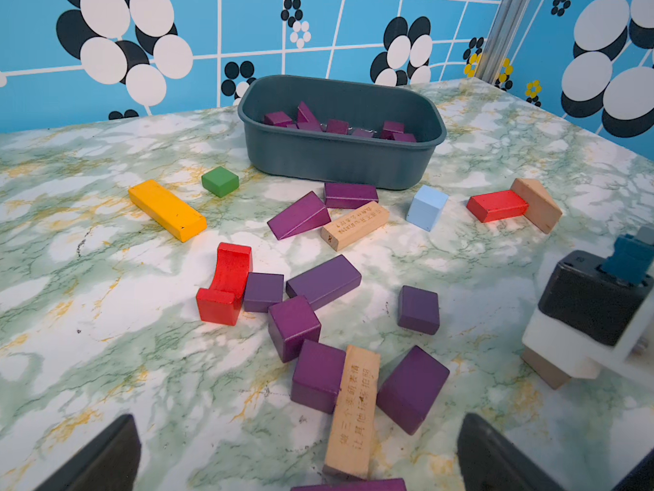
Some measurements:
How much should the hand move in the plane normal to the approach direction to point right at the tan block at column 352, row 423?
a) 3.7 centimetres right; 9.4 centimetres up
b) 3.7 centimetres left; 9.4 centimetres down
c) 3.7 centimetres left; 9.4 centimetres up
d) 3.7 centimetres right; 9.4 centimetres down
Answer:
d)
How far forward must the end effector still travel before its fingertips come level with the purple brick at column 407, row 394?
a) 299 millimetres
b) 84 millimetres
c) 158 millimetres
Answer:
b)
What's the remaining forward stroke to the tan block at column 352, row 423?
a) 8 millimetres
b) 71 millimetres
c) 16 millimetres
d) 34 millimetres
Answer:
b)
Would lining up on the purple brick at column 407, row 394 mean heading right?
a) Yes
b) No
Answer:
a)
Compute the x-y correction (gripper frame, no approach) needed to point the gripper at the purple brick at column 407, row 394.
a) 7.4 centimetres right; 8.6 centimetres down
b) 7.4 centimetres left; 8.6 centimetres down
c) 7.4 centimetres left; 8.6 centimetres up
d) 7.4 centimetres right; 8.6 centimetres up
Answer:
a)
